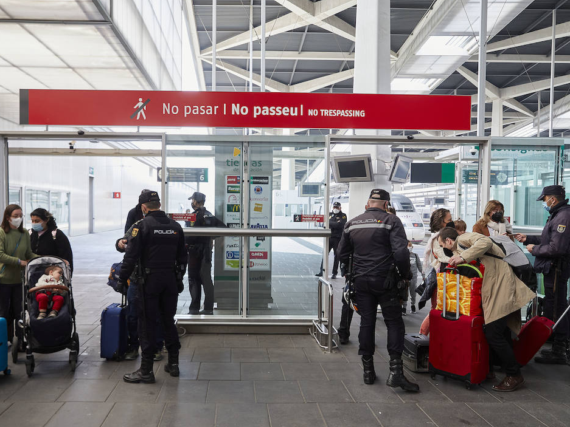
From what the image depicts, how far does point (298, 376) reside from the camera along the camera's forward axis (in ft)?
16.5

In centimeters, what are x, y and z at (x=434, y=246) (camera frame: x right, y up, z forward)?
(193, -43, 635)

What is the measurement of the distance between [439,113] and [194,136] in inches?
131

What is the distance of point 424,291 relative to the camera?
5540 mm

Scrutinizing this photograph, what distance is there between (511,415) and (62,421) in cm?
377

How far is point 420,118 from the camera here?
643 cm

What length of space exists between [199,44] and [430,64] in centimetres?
1141

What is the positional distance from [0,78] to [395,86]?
14294 mm

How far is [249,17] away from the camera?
59.8 ft

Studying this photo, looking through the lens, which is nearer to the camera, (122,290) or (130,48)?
(122,290)

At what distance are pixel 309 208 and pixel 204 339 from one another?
2339mm

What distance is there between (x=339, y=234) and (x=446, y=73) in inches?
357

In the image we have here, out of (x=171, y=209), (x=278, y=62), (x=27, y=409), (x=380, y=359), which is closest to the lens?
(x=27, y=409)

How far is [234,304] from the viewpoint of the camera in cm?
707

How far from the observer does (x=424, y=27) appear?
1546 cm

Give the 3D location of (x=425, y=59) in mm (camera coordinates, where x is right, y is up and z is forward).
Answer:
(4655, 5131, 16613)

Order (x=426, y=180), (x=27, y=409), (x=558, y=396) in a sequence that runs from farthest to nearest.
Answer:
(x=426, y=180)
(x=558, y=396)
(x=27, y=409)

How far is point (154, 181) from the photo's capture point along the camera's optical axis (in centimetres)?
4298

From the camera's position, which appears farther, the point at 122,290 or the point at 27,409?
the point at 122,290

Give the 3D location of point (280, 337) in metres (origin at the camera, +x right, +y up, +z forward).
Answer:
(-0.07, -1.75, 6.73)

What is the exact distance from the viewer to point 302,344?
6.35 m

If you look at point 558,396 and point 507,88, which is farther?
point 507,88

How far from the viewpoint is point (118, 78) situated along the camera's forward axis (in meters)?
13.4
